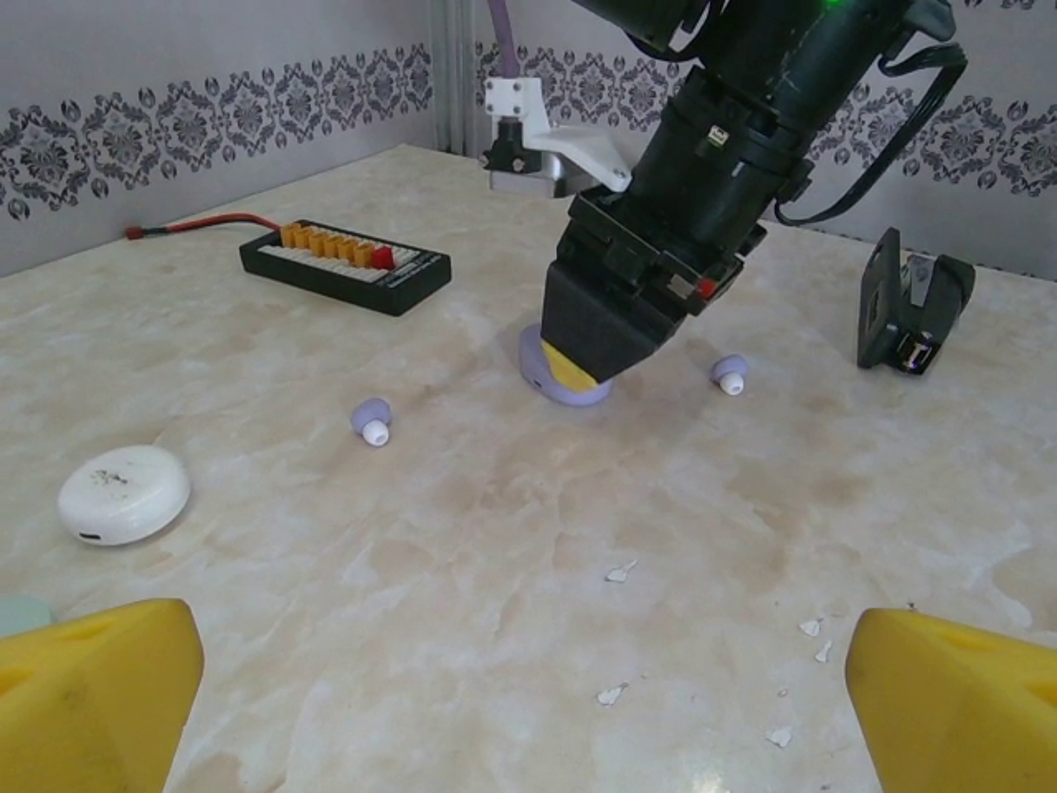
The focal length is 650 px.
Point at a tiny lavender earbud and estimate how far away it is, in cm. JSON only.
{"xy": [372, 420], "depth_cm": 31.7}
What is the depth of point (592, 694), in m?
0.218
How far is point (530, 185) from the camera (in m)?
0.298
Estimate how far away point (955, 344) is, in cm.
41.0
